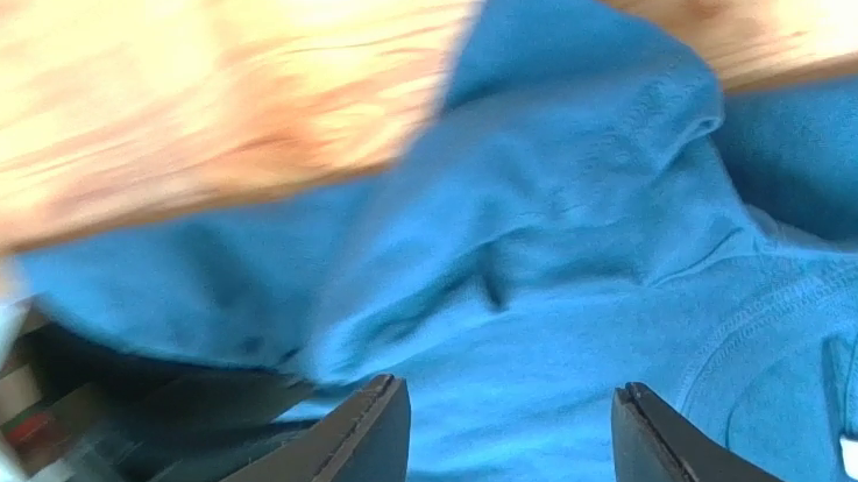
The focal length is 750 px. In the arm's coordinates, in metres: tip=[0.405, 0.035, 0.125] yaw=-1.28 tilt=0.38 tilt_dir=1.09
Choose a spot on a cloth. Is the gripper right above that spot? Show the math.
Cloth: at (624, 228)
Going straight down, the gripper lands at: (602, 170)
Error right in the picture ≈ 0.007 m
Error up in the picture ≈ -0.026 m
Picture right, in the arm's axes = (cos(yaw), sin(yaw)) = (cos(-1.28), sin(-1.28)) = (0.287, -0.958)
Picture up, in the arm's axes = (-sin(yaw), cos(yaw)) = (0.958, 0.287)
Move = error right × picture right + error up × picture up = 0.007 × (0.287, -0.958) + (-0.026) × (0.958, 0.287) = (-0.023, -0.014) m
Goal = tip + move = (0.405, 0.035) + (-0.023, -0.014) = (0.382, 0.021) m
Distance to move = √((-0.023)² + (-0.014)²) = 0.027 m
Lined up (within 0.02 m)? 0.027 ≥ 0.02, so no
